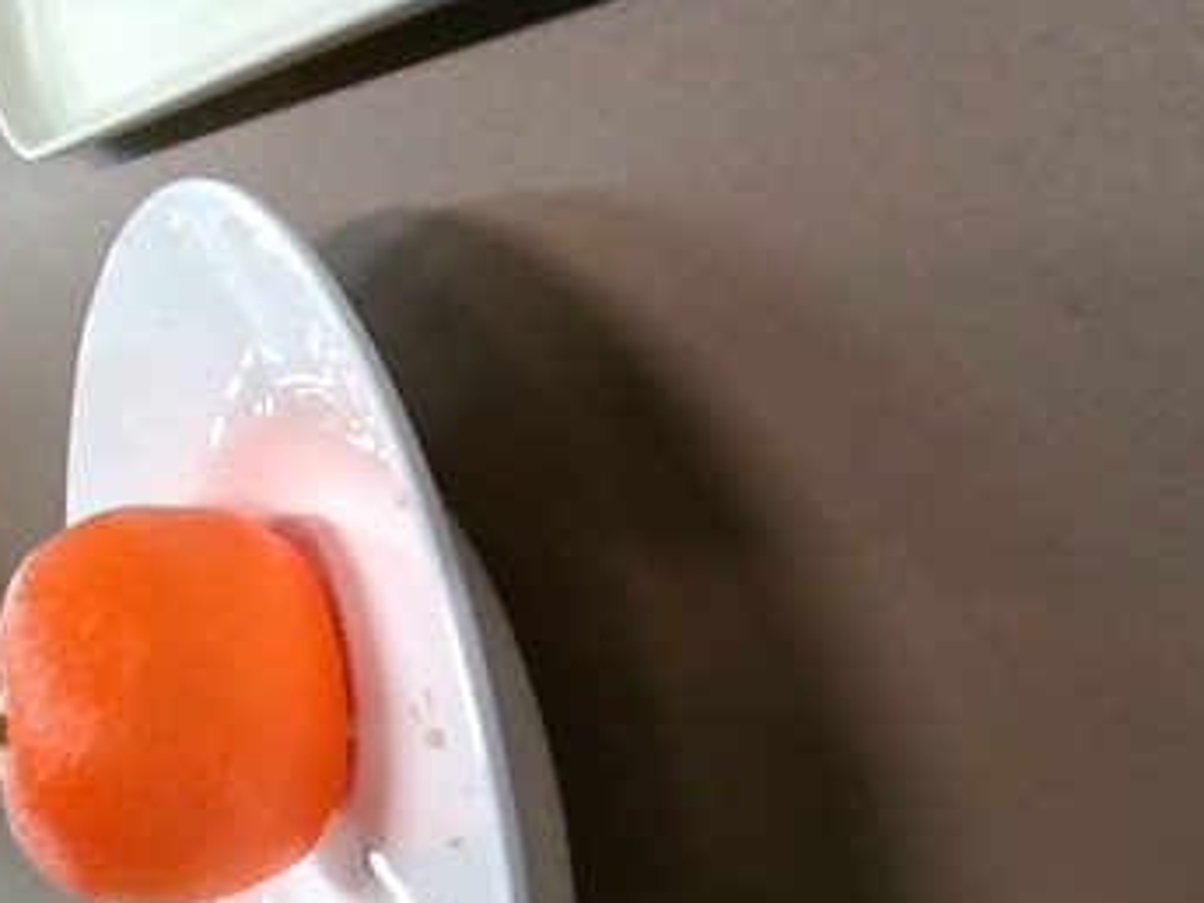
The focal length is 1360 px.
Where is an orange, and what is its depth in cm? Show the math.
Position in the image: (162, 656)
Edge pixels: (169, 509), (169, 901)
Apparent size = 901 − 509 = 392 px
True size ≈ 6.3 cm
Distance from the camera = focal length × true size / apparent size = 1360 × 6.3 / 392 = 21.9 cm
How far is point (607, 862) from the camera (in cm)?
20.4
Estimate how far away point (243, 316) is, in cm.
21.9
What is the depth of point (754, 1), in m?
0.144
